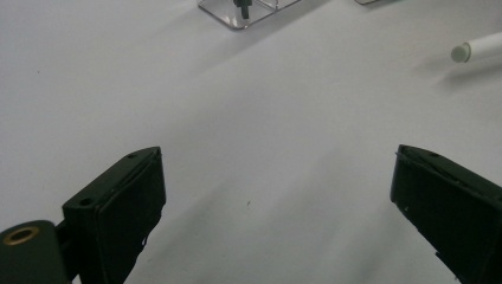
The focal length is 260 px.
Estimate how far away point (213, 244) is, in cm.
11.4
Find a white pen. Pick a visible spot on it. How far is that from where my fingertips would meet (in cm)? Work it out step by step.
Where the fingertips would meet: at (273, 159), depth ≈ 11.4 cm
White pen: at (483, 47), depth ≈ 15.4 cm
Ahead = object depth − fingertip depth = 15.4 − 11.4 = 4.0 cm
Right of the fingertips ≈ 13.0 cm
Down from the fingertips ≈ -6.4 cm
Straight-line distance = √(ahead² + right² + down²) = √(4.0² + 13.0² + (-6.4)²) = 15.0 cm
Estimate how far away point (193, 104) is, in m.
0.160
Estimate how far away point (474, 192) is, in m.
0.061
